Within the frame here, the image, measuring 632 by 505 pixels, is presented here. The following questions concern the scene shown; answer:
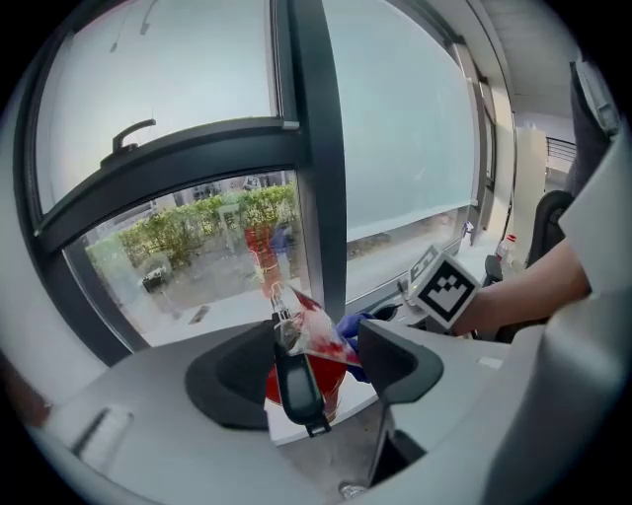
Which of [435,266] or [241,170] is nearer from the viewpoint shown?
[435,266]

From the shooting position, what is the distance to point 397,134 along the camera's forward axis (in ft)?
1.462

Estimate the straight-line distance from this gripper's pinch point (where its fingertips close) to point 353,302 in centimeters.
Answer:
60.3

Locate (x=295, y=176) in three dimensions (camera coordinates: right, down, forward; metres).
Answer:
(-0.049, -0.198, 0.371)

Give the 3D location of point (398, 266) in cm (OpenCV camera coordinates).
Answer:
(51.7, 10.2, 84.0)

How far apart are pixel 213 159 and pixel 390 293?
832 mm

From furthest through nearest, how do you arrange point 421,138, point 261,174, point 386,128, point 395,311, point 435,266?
point 421,138 > point 386,128 > point 261,174 > point 395,311 > point 435,266

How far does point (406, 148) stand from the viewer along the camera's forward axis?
48.5cm

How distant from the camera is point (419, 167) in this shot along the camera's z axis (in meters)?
0.551

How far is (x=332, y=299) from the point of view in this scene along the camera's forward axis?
0.430 meters

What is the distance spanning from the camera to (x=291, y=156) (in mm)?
285

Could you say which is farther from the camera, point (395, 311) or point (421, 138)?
point (421, 138)

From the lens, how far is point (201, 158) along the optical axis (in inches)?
8.53

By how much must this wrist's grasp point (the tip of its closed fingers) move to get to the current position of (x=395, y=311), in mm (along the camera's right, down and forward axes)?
(114, 38, 88)

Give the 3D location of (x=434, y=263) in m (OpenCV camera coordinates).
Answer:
(0.129, 0.015, 0.134)

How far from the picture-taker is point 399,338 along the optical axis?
5.9cm

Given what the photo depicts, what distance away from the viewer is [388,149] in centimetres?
45.6

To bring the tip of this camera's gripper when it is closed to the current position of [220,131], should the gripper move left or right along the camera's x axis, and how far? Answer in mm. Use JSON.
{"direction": "left", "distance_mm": 177}

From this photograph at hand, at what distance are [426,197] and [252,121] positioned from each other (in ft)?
2.677

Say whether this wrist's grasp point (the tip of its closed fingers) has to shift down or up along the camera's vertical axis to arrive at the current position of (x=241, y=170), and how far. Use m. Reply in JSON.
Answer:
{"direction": "up", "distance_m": 0.217}

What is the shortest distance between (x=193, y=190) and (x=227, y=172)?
15.4cm

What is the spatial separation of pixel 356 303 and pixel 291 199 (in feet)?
1.723

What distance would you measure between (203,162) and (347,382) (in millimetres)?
715

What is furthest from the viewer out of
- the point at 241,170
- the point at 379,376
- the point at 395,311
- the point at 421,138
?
the point at 421,138

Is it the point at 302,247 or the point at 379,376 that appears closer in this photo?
the point at 379,376

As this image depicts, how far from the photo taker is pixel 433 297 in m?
0.133

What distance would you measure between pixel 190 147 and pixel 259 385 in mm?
362
